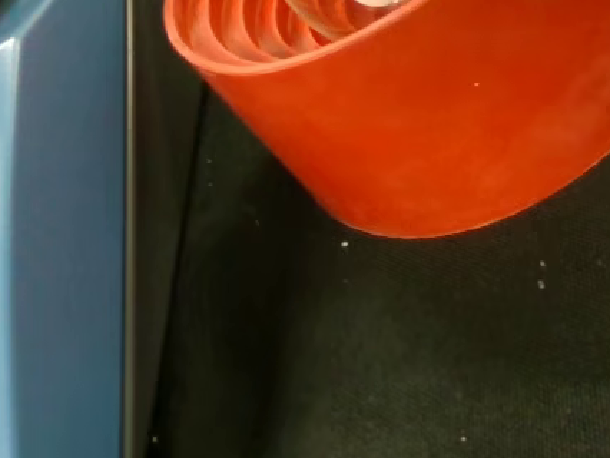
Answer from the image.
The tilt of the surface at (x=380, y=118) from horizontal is 89 deg.
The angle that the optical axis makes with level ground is 39 deg.
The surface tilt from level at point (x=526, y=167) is 87 deg.
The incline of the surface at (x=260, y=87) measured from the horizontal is 89 deg.
